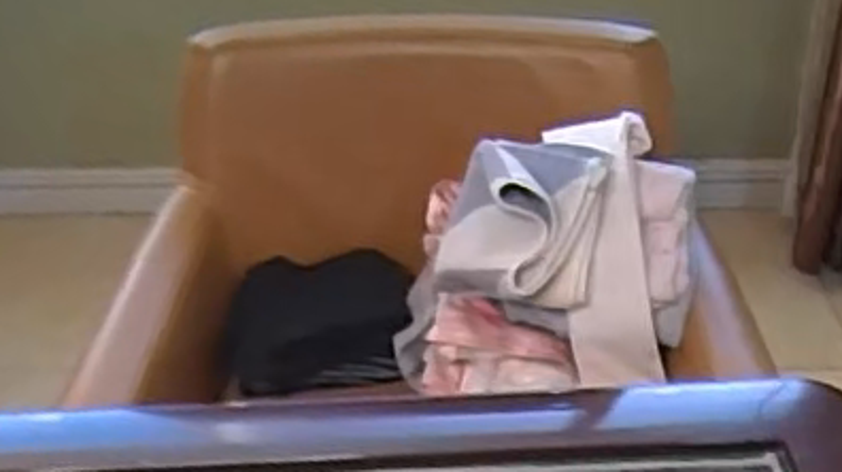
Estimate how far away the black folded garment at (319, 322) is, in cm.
144.5
